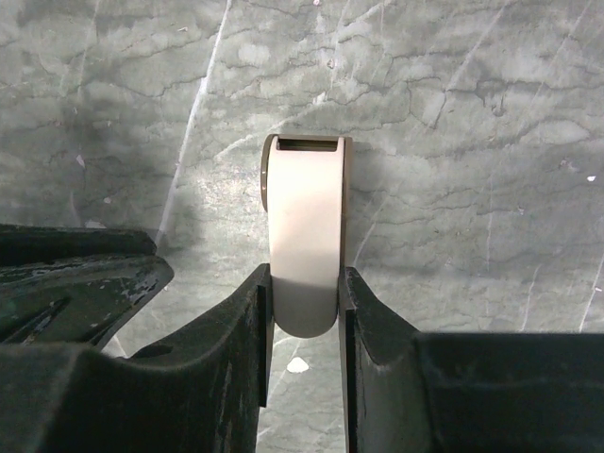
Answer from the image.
At what distance from the camera does the spot at pixel <394, 180> appear, in m? Just the number. 0.145
What's the length of the vector from the spot at pixel <340, 175> to the spot at pixel <196, 160>, in m? Just the number. 0.062
i need the depth for the spot at pixel <365, 75>
In m, please. Just the number. 0.132
